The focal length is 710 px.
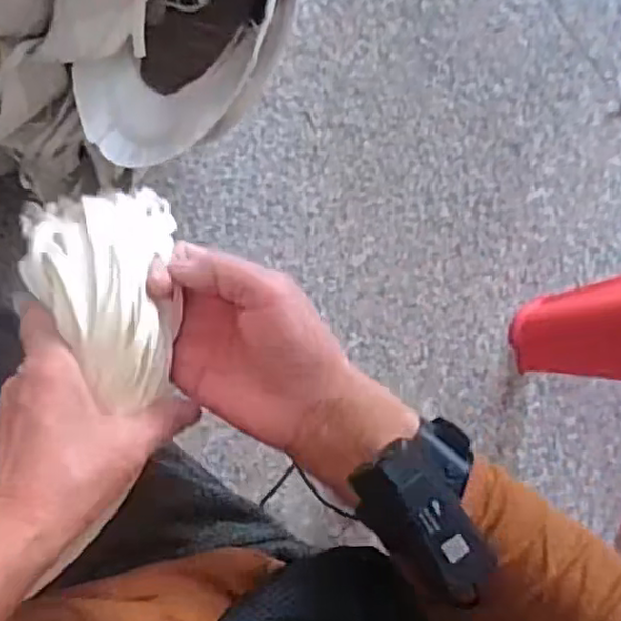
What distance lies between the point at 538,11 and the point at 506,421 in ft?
1.67

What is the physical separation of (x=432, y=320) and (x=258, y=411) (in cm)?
57.0

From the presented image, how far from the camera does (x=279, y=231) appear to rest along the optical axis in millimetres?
882

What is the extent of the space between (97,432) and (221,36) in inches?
14.47

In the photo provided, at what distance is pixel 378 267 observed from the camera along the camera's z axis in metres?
0.91

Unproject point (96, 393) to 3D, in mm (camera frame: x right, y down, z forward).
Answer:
(-111, 43, 351)

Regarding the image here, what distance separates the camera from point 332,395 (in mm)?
355

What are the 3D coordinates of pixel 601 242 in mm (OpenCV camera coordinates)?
(349, -73, 984)

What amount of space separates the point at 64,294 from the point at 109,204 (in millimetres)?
65

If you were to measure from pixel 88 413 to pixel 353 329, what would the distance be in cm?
57.0

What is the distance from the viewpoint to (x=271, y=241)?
2.869 feet

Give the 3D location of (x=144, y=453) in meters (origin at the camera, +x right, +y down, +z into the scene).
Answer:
(-0.085, 0.073, 0.345)

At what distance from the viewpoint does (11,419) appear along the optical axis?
0.32m

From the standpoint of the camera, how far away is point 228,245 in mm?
864

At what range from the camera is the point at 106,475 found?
322 mm

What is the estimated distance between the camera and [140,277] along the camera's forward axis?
357 millimetres

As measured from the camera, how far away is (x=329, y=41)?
92.5cm
